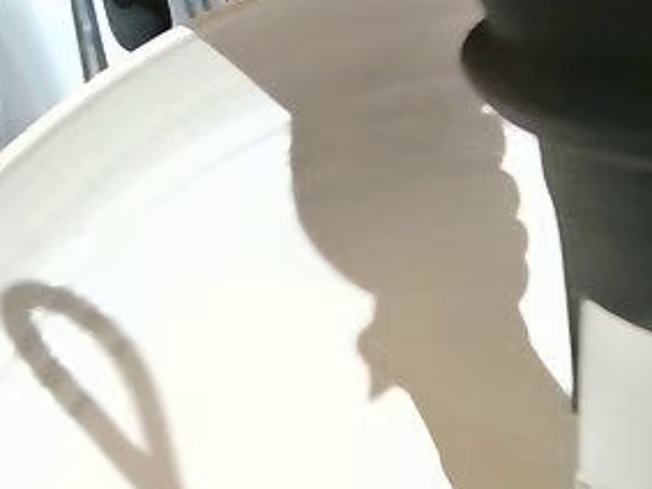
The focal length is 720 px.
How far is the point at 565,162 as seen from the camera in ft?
0.177

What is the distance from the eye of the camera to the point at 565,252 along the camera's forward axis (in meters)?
0.061

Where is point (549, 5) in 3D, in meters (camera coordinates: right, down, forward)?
(0.014, -0.015, 0.046)

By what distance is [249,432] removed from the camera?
11.3 centimetres

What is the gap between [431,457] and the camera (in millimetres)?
114

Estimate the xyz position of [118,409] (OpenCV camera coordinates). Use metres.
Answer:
(-0.032, 0.025, 0.111)

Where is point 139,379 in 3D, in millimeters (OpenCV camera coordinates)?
(-29, 21, 112)

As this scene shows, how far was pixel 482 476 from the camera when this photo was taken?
112mm

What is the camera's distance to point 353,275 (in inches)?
4.79

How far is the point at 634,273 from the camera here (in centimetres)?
5.5

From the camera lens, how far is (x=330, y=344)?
0.392 feet

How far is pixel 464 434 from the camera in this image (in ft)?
0.375
